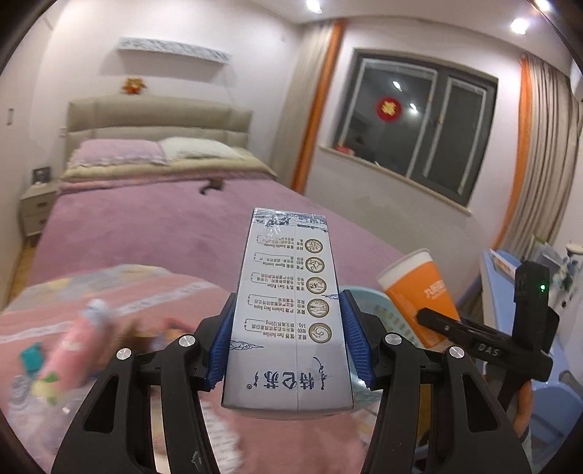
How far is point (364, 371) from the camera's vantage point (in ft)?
0.24

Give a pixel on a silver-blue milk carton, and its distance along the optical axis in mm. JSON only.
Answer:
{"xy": [289, 310], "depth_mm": 103}

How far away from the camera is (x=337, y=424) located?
198 millimetres

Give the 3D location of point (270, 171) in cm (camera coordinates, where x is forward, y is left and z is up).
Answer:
(191.5, 19.6, 62.3)

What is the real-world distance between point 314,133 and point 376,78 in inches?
36.65

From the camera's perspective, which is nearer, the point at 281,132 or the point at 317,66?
the point at 317,66

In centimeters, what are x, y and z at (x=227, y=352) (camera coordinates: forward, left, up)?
(8.4, 2.7, -4.7)

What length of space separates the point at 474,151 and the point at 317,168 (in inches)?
63.33

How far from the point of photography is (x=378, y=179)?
6.146ft

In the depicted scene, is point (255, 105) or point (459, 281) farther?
point (255, 105)

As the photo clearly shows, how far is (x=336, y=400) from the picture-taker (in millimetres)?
73

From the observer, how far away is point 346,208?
2.15 metres

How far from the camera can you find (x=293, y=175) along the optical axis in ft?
7.93

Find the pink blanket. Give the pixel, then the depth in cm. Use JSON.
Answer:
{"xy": [109, 292], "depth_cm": 25.5}

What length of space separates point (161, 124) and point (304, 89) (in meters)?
1.54

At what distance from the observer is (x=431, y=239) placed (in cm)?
161.6

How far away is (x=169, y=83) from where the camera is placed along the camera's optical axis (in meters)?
1.47

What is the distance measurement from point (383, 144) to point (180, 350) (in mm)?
2227
